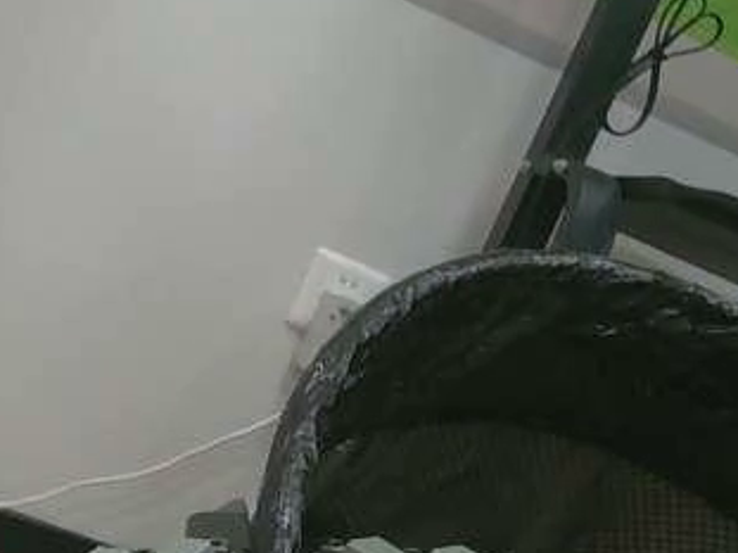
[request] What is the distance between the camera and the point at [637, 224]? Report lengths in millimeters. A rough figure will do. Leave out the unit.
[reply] 905
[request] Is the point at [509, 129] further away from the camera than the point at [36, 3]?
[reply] yes
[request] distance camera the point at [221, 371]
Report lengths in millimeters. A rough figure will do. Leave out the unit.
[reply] 960
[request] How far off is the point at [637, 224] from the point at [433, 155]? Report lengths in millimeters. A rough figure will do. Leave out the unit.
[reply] 209
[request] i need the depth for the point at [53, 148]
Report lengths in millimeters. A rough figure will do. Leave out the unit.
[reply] 889
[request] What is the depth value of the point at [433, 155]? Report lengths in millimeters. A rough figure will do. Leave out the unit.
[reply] 985
